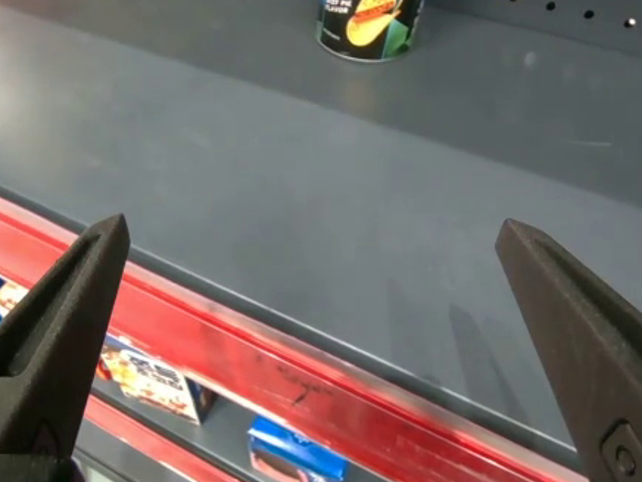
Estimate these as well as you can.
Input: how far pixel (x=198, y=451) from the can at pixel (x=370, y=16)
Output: Straight line: 431 millimetres.
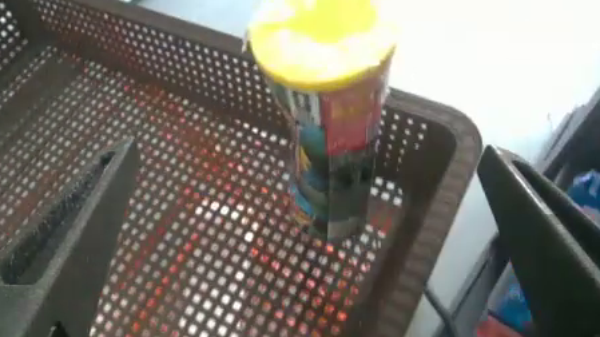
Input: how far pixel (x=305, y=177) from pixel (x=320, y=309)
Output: Straight line: 133 millimetres.
